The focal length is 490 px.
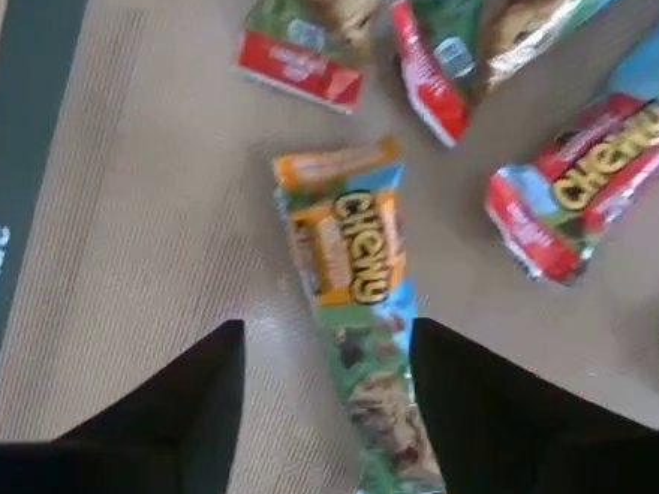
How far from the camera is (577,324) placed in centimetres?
17.2

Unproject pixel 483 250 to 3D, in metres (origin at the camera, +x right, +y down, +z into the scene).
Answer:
(0.050, 0.001, 0.167)

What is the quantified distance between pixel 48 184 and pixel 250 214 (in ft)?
0.229

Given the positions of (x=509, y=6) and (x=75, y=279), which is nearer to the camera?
(x=509, y=6)

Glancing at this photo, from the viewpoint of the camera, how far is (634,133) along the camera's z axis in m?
0.139

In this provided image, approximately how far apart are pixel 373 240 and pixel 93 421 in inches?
4.06

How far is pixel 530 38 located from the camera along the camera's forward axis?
139mm

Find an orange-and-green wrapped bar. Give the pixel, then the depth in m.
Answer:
(357, 307), 0.152 m

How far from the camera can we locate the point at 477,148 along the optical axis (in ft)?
0.527

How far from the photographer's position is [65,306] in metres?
0.163

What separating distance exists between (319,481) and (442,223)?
0.103m

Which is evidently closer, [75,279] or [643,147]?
[643,147]

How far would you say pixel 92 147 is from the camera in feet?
0.511

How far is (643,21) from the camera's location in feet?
0.515

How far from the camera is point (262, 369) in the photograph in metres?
0.170

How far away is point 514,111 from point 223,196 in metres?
0.096

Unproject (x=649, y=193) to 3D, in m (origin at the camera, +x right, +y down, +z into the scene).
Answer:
(0.102, -0.017, 0.167)

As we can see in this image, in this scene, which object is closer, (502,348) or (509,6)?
(509,6)
